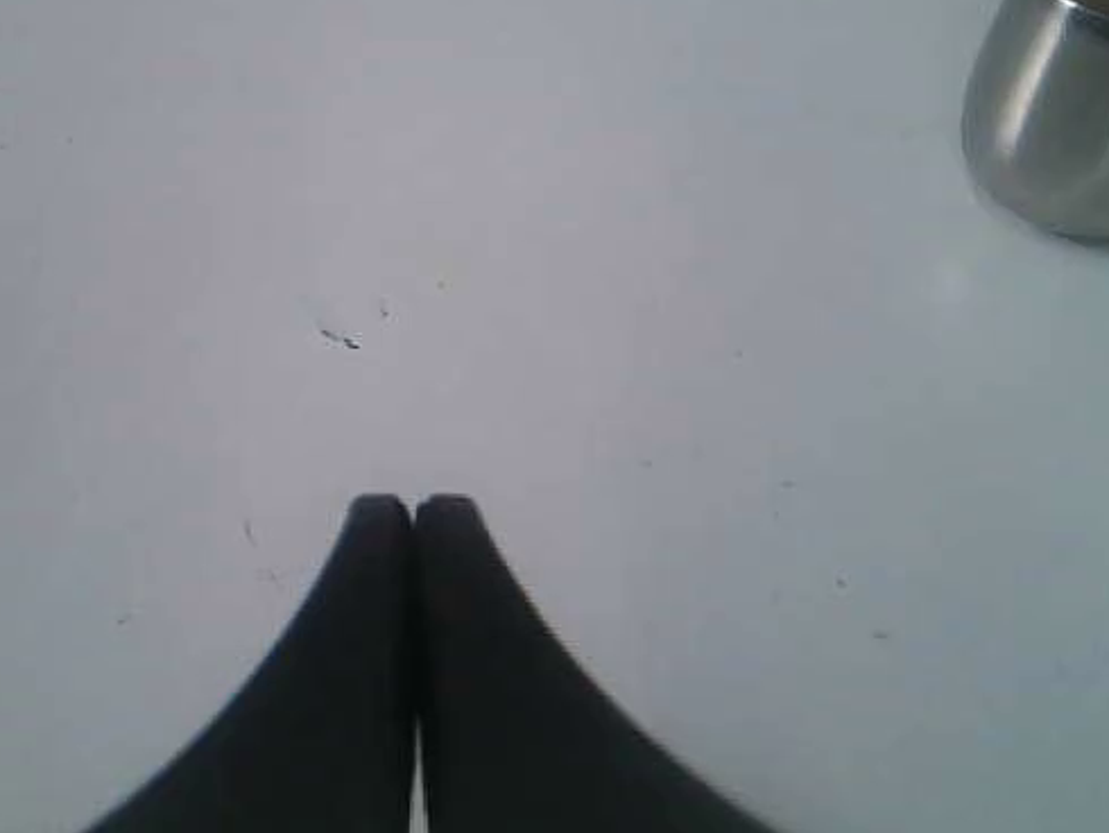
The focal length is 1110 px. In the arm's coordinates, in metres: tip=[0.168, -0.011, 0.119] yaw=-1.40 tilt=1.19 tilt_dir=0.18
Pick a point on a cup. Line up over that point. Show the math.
Cup: pixel (1051, 82)
Spot straight below the gripper: below the image
Gap right in the image ≈ 0.175 m
Gap up in the image ≈ 0.197 m
Image right, in the arm's axes = (cos(yaw), sin(yaw)) = (cos(-1.40), sin(-1.40)) = (0.170, -0.985)
Image up, in the arm's axes = (-sin(yaw), cos(yaw)) = (0.985, 0.170)
Move = gap right × image right + gap up × image up = 0.175 × (0.170, -0.985) + 0.197 × (0.985, 0.170) = (0.224, -0.139) m
Goal = tip + move = (0.168, -0.011) + (0.224, -0.139) = (0.392, -0.150) m
Distance to move = √(0.224² + (-0.139)²) = 0.264 m
Already lined up (within 0.02 m)? 0.264 ≥ 0.02, so no
